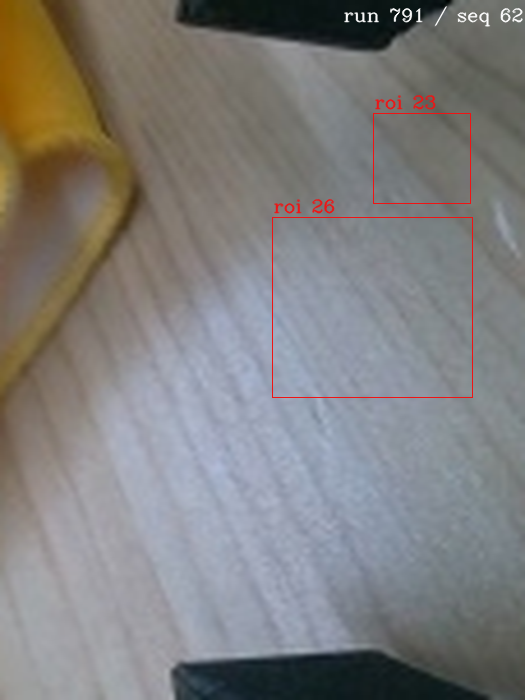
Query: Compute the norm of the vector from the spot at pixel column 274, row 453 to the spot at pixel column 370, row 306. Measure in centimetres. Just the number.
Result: 2.0
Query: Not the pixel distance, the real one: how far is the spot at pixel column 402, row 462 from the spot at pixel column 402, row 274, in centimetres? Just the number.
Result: 2.1
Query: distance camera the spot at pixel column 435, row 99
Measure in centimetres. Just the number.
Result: 11.3
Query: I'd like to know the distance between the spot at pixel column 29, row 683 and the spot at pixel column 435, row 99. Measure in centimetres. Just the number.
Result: 8.8
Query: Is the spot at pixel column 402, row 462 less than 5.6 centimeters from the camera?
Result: No
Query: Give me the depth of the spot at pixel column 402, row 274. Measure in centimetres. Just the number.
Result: 11.2
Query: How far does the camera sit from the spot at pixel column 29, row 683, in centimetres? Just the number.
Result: 12.7
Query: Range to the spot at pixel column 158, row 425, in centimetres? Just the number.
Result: 12.3
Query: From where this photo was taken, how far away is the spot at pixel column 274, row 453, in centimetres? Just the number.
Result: 11.6
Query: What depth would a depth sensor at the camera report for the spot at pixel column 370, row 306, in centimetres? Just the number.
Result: 11.3
